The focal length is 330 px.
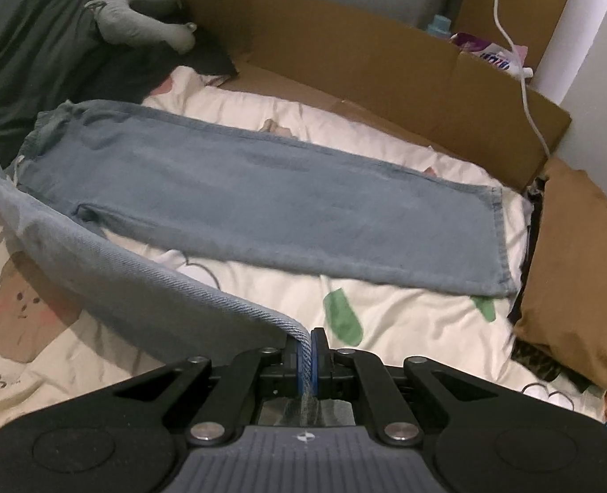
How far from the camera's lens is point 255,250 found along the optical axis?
41.0cm

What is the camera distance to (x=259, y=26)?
649 mm

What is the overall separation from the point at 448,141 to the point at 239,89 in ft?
1.51

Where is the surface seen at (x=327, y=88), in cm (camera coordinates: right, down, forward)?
(5.1, -35.3, 67.8)

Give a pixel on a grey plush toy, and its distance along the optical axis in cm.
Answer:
[142,19], 50.8 cm

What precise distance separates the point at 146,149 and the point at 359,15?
460 millimetres

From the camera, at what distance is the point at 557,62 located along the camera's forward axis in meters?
0.44

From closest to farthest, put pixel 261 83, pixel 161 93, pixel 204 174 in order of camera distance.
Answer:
pixel 204 174, pixel 161 93, pixel 261 83

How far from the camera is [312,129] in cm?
55.8

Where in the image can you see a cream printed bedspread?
[400,316]

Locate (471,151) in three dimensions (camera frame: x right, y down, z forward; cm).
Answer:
(32.9, -19.0, 57.0)

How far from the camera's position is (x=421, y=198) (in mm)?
481

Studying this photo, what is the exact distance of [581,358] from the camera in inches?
11.69

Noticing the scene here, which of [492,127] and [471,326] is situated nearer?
[471,326]

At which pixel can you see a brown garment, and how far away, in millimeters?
(586, 267), 329 millimeters

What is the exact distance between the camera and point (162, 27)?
1.773ft

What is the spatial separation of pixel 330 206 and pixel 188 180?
21.4cm

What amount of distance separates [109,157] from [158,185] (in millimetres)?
131

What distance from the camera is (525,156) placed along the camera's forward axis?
49.9 centimetres

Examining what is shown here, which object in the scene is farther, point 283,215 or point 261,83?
point 261,83
